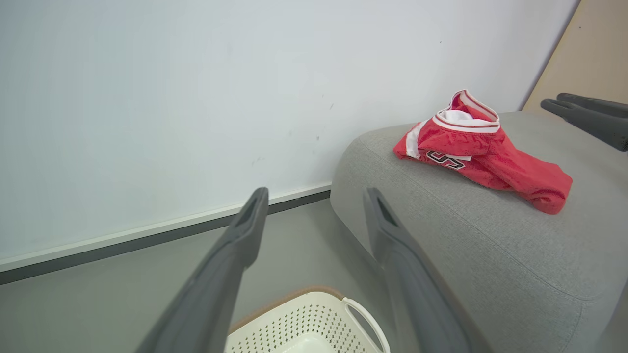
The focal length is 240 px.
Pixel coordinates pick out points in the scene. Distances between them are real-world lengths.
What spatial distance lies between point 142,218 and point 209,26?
1.519 ft

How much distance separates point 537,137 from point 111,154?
42.38 inches

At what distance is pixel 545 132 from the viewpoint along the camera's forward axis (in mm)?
718

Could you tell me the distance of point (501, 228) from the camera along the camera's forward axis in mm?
371

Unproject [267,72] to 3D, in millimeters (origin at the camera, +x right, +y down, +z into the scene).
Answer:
(-109, -257, 528)

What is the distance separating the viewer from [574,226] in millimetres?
364

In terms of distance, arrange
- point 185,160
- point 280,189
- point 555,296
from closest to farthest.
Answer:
1. point 555,296
2. point 185,160
3. point 280,189

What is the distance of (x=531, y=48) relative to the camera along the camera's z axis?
1008 mm

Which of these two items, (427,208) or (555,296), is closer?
(555,296)

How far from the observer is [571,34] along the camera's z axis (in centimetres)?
98.2

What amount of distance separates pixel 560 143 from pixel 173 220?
3.572 feet

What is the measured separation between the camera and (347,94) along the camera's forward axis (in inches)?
26.45

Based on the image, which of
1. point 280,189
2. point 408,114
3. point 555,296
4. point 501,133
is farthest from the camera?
point 408,114

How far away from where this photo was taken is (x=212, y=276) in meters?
0.070

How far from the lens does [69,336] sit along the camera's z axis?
1.380 ft

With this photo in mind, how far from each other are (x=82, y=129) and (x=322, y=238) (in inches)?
23.89

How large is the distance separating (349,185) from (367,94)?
1.002 ft

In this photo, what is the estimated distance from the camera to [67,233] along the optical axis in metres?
0.495

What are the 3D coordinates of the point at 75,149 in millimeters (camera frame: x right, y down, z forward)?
(-456, -71, 425)

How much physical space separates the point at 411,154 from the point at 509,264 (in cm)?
24.3

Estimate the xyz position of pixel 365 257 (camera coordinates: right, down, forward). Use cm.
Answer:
(13.6, 19.5, 65.5)

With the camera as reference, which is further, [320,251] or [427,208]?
[320,251]

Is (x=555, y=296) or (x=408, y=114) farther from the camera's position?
(x=408, y=114)
